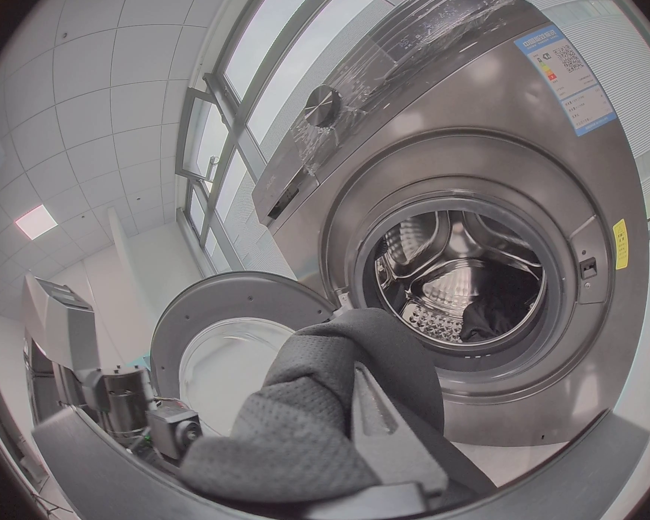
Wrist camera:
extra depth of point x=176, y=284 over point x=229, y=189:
1.13 m
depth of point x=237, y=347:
0.30 m
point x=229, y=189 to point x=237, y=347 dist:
2.25 m
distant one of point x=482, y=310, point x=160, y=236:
point x=160, y=236
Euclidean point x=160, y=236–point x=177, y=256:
0.57 m
